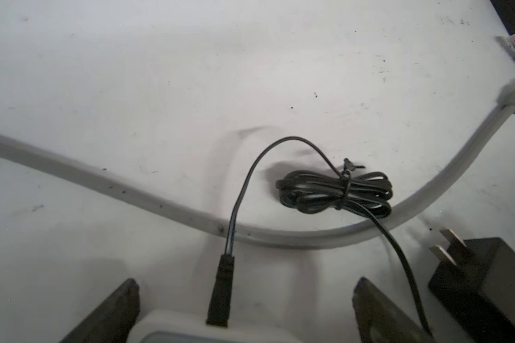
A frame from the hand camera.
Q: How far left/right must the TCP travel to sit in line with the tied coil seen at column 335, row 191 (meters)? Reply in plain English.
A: Estimate: 0.045 m to the right.
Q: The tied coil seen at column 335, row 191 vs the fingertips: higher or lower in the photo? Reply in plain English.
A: The tied coil seen at column 335, row 191 is higher in the photo.
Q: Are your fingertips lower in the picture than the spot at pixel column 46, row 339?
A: No.
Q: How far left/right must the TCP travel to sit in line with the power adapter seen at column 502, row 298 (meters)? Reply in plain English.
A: Estimate: 0.112 m to the right.
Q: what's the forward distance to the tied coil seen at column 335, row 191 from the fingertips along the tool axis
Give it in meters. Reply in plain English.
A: That'd be 0.032 m.
